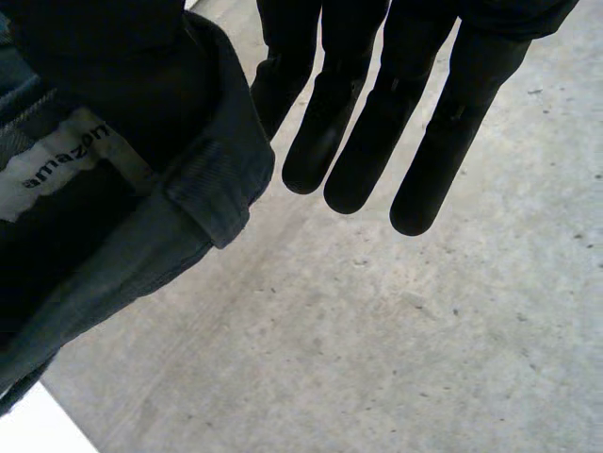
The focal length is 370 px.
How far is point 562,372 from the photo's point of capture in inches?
23.88

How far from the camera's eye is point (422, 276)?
2.257 feet

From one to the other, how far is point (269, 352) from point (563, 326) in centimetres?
51.3

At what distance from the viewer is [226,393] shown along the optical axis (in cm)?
67.6

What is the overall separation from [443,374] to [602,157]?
516 mm

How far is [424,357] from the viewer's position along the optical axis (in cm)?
64.5

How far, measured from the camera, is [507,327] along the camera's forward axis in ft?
2.100

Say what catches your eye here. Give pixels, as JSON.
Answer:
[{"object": "dark garment", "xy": [197, 159]}]

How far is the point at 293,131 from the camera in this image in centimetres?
81.9

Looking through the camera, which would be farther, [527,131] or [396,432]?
[527,131]

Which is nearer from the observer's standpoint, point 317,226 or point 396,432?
point 396,432

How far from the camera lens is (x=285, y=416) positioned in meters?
0.649

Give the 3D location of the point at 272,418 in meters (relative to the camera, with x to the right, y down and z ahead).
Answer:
(-0.045, 0.344, 0.651)

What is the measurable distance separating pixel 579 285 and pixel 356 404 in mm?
442

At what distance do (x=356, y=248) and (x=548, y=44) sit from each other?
2.022ft

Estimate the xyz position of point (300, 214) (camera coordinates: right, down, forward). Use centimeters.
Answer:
(0.4, -1.8, 76.1)

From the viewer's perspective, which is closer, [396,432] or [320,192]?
[396,432]

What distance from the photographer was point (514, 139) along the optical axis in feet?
2.436
